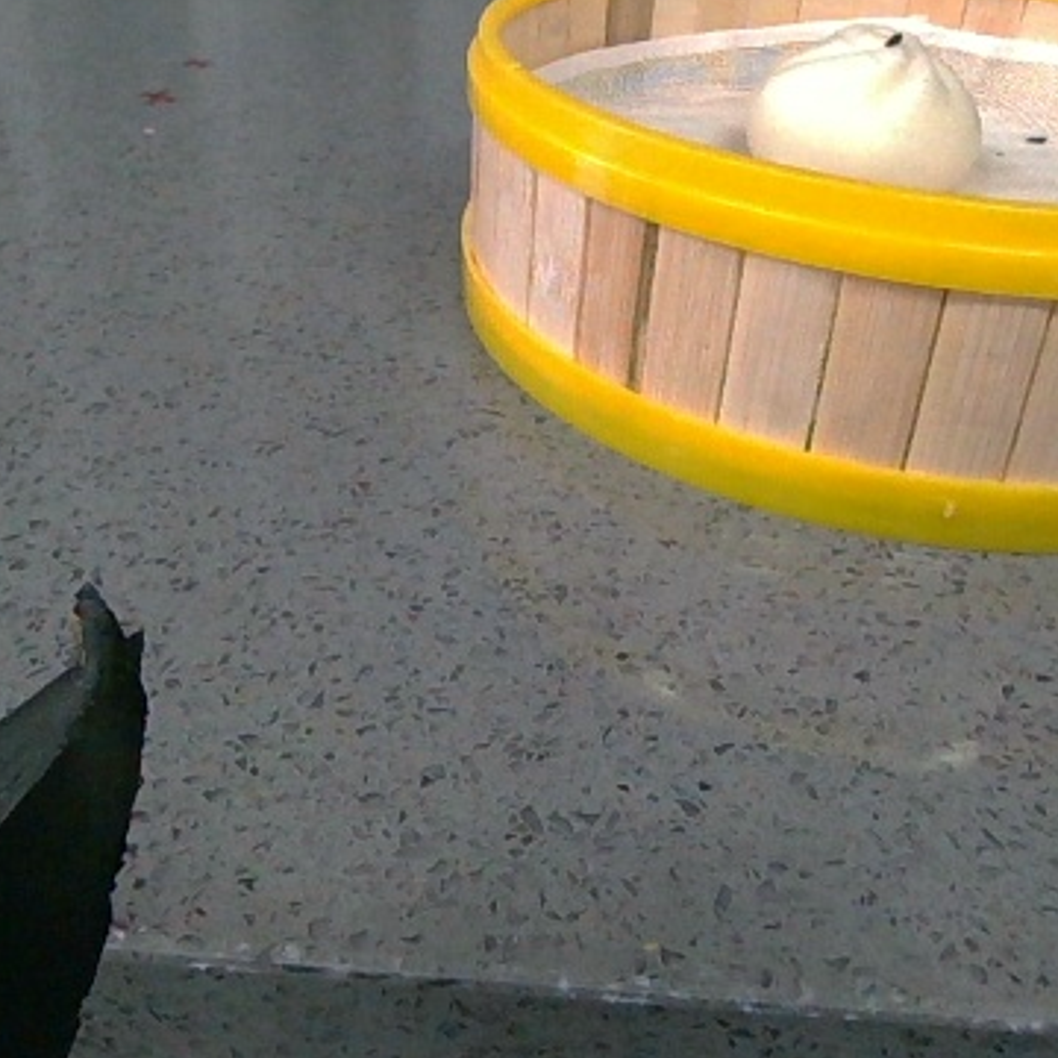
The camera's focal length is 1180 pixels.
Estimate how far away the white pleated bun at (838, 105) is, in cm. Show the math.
Physical size ≈ 5.5 cm
Edge pixels: (750, 105), (974, 105)
Apparent size = 974 − 750 = 224 px
Depth = focal length × physical size ÷ apparent size = 1180 × 5.5 ÷ 224 = 29.0 cm
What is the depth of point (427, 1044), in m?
0.150
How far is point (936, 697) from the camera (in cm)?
18.9
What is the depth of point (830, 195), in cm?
19.7
